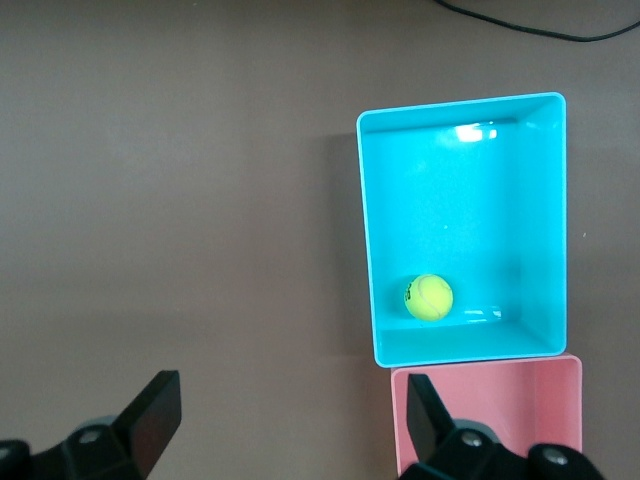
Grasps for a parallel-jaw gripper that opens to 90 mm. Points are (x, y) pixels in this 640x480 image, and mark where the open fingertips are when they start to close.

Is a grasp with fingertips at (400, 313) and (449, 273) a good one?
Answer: Yes

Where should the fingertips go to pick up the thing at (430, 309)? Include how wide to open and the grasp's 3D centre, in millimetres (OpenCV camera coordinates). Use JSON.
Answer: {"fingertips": [[402, 313], [451, 277]], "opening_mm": 85, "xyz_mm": [146, 76, 541]}

